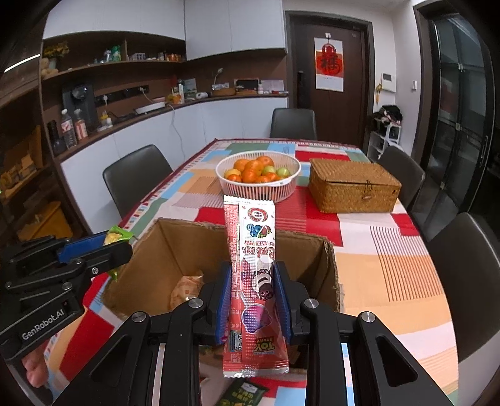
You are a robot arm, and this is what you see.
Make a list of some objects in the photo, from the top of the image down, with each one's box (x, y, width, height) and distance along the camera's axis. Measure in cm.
1. black chair: [270, 108, 48, 32]; 146.0 cm
2. black chair: [103, 145, 69, 72]; 75.5 cm
3. black chair: [378, 146, 47, 65]; 50.4 cm
4. white plastic fruit basket: [215, 150, 86, 53]; 49.8 cm
5. orange fruit: [257, 155, 17, 11]; 62.9 cm
6. brown wicker box: [309, 158, 92, 55]; 43.1 cm
7. orange fruit: [233, 158, 16, 14]; 61.9 cm
8. orange fruit: [244, 160, 20, 16]; 57.8 cm
9. green fruit: [276, 167, 15, 10]; 57.7 cm
10. orange fruit: [241, 169, 17, 14]; 50.7 cm
11. orange fruit: [255, 176, 14, 7]; 50.2 cm
12. cardboard box: [102, 219, 238, 99]; 28.1 cm

